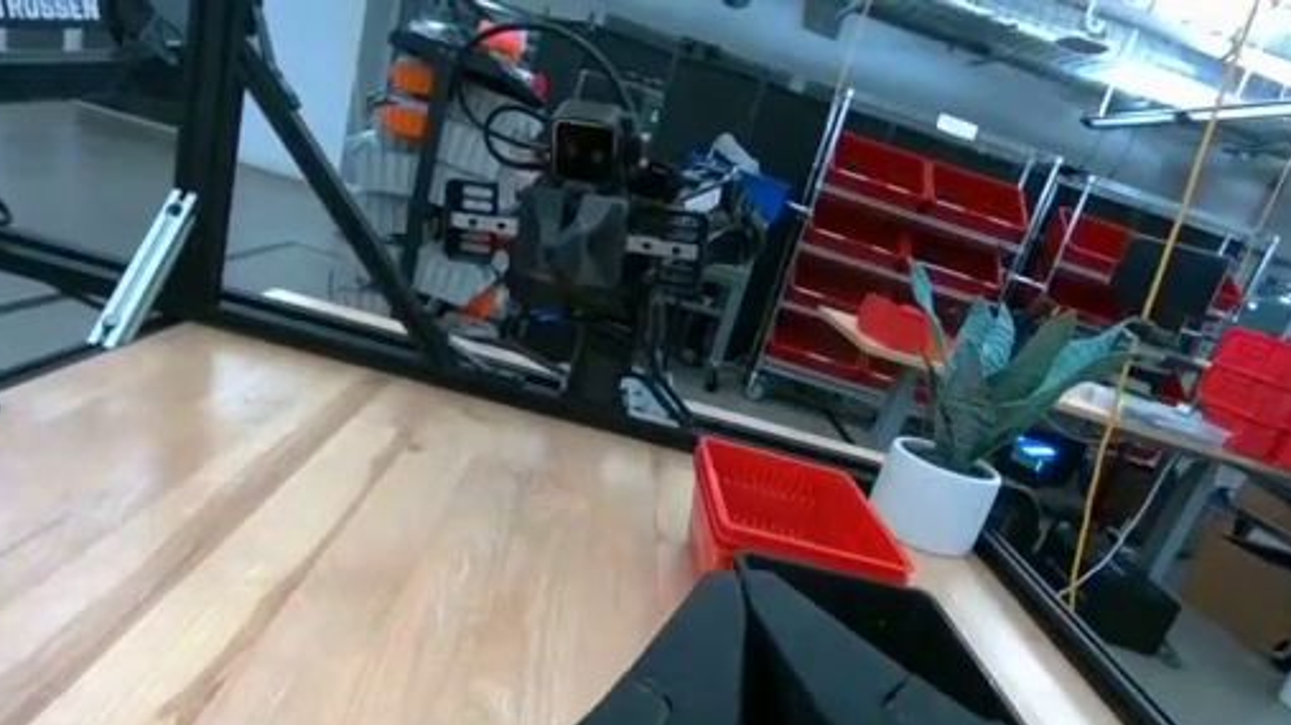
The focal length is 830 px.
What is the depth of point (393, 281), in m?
0.704
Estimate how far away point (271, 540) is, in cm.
42.5
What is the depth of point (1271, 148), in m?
4.155
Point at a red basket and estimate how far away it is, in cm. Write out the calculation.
Position in the image: (874, 169)
Edges: (833, 156), (927, 187)
Apparent size = √((927 − 833)² + (187 − 156)²) = 99 px
True size ≈ 46.2 cm
Depth = focal length × true size / apparent size = 830 × 46.2 / 99 = 387.3 cm
